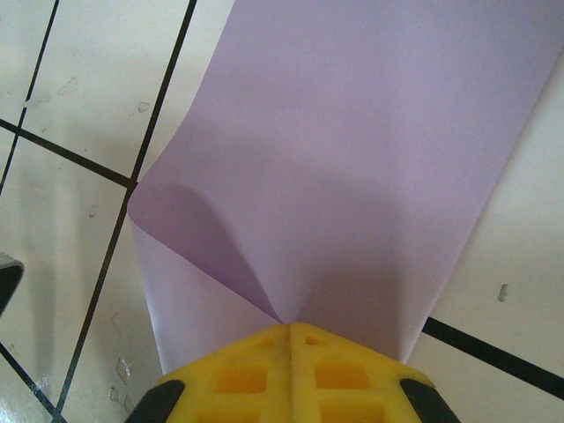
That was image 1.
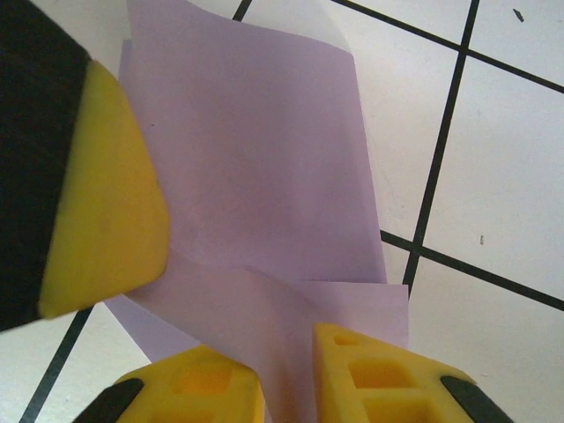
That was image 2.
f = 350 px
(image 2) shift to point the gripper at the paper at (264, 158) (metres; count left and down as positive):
(0.009, -0.033)
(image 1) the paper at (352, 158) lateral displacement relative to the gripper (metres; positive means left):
-0.017
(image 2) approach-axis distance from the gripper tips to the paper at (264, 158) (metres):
0.058
